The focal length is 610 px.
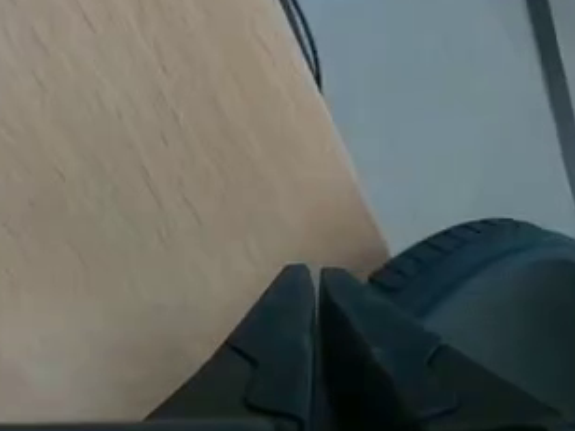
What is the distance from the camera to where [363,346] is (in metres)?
0.08

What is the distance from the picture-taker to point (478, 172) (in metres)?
1.52

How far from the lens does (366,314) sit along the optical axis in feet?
0.28

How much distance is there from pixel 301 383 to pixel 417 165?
4.598 ft

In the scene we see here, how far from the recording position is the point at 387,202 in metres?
1.41

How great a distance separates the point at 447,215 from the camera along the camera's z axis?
4.929 feet

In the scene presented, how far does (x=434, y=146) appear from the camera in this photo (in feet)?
4.72

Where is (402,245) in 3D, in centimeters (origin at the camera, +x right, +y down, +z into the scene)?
(27.1, 6.9, 145.6)

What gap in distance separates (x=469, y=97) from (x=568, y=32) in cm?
36.0

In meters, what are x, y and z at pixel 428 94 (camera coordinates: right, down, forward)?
(0.323, -0.280, 1.399)

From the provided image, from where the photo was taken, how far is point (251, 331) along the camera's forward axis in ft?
0.26

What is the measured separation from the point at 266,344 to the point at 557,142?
5.648 feet

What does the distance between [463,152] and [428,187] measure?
0.13 meters

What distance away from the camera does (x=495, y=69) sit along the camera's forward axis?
1478 mm

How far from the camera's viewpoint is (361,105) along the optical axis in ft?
4.34

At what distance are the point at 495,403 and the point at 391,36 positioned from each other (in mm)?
1340

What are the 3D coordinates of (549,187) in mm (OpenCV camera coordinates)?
(704, -77, 1647)
